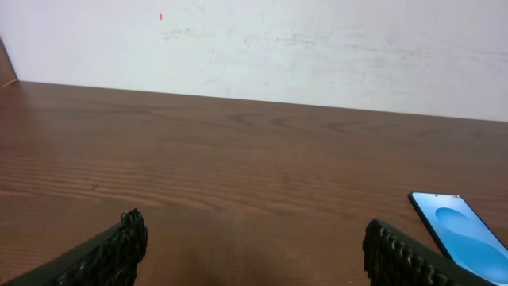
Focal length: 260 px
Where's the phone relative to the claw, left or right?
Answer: right
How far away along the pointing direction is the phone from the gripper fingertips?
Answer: ~142 mm
